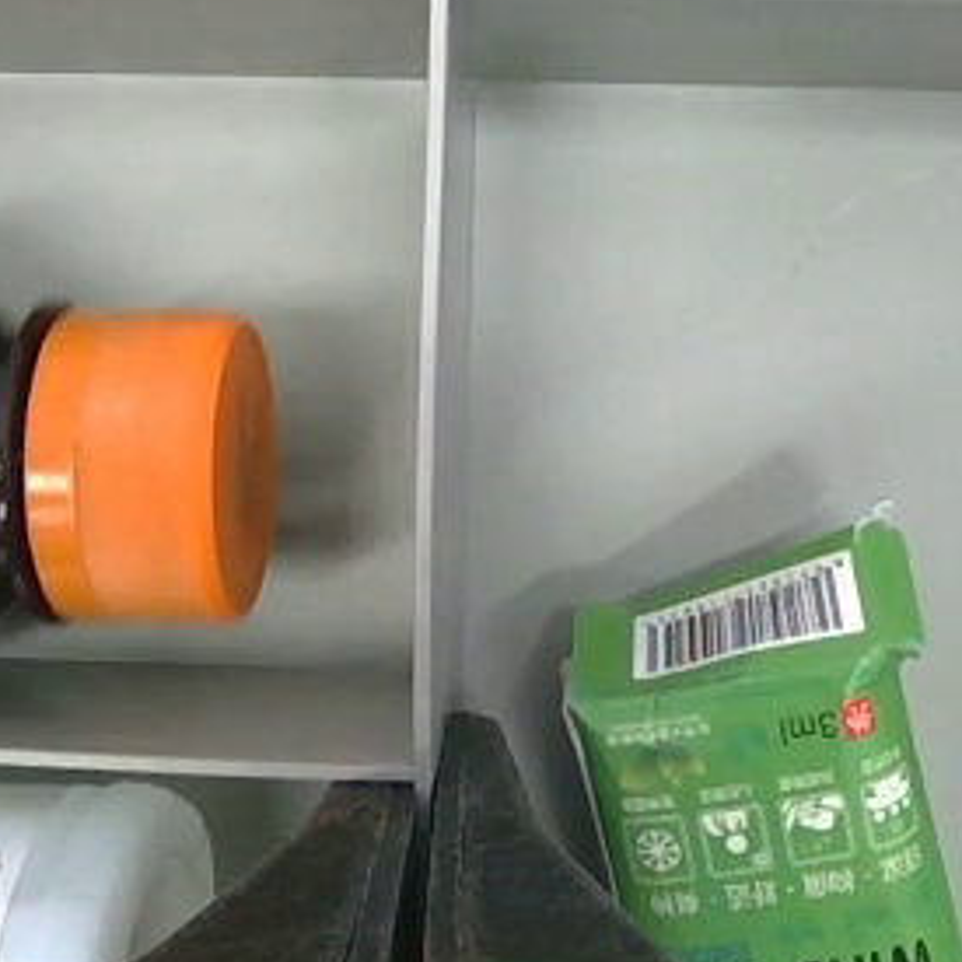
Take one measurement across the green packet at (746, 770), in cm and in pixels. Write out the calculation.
True size ≈ 3.3 cm
Opposite edges: (590, 792), (916, 748)
Apparent size = sqrt((916 - 590)^2 + (792 - 748)^2) = 329 px
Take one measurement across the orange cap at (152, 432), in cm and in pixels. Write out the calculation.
True size ≈ 2.6 cm
Opposite edges: (152, 316), (152, 617)
Apparent size = 617 - 316 = 301 px
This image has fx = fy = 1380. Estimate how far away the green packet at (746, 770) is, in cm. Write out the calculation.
Depth = focal length * true size / apparent size = 1380 * 3.3 / 329 = 13.8 cm
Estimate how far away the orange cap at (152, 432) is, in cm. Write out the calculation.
Depth = focal length * true size / apparent size = 1380 * 2.6 / 301 = 11.9 cm
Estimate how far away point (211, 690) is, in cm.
14.0
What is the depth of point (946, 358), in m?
0.143
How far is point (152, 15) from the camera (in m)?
0.120
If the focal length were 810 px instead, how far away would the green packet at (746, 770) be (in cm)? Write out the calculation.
Depth = focal length * true size / apparent size = 810 * 3.3 / 329 = 8.1 cm
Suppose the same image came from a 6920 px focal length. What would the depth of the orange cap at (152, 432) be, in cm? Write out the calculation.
Depth = focal length * true size / apparent size = 6920 * 2.6 / 301 = 59.8 cm
